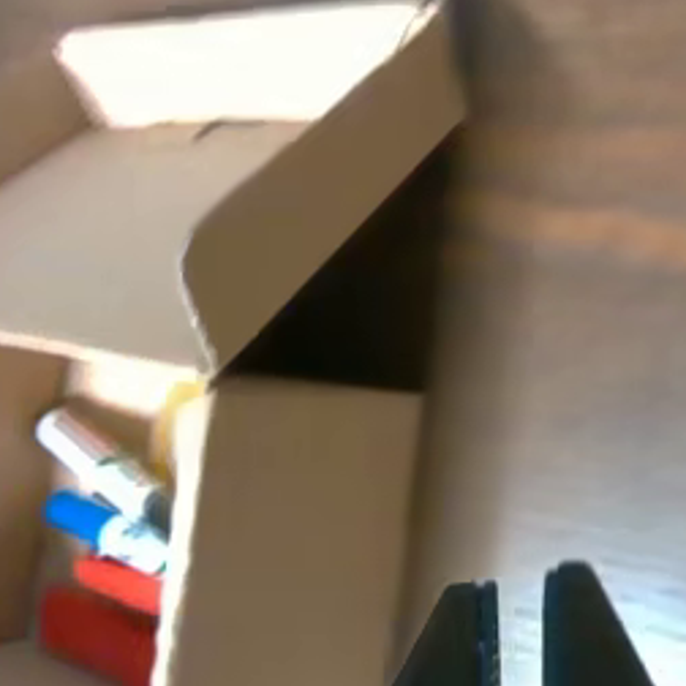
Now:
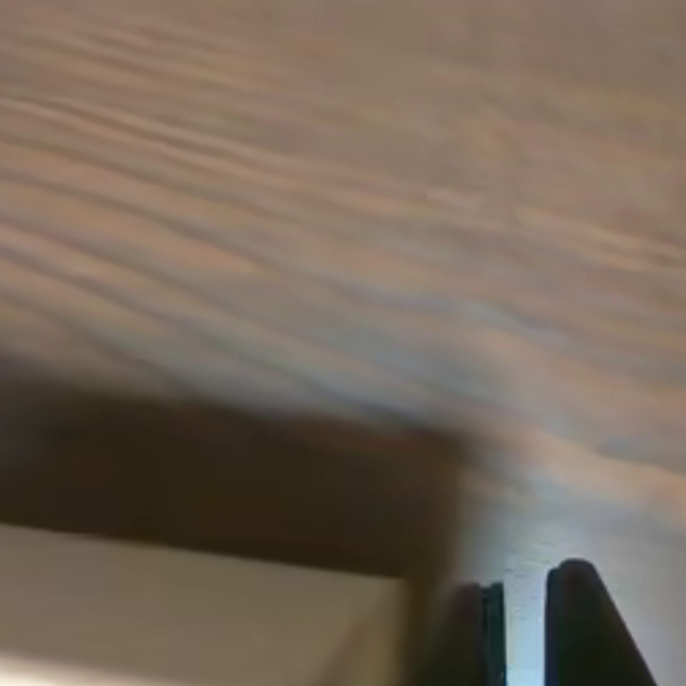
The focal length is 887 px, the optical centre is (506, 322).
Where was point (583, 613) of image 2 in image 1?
on the gripper
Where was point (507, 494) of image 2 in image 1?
[485, 260]
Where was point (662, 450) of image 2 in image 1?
[617, 191]
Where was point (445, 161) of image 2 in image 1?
out of view
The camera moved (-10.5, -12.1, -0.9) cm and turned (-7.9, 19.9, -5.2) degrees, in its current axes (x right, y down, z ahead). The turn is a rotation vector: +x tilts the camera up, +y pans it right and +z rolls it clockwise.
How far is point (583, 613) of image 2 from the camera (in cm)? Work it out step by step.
Same point in image 1: it moves with the camera, so can't triangulate
Estimated depth ≈ 8.2 cm
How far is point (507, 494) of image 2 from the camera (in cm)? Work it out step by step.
Same point in image 1: (485, 260)
Lens distortion: small
Without the rotation = (485, 260) rotated by (7.9, -19.9, 5.2) degrees = (169, 108)
Disparity in y = 108 - 494 = -386 px
Pixels from centre = 108 - 322 = -214 px
Depth = (focal length * move down - pixels from centre * move ahead) / disparity = (887 * (-12.1) - (-214) * (-0.9)) / (-386) = (-10732.7 - 192.6) / (-386) = -10925.3 / (-386) = 28.3 cm
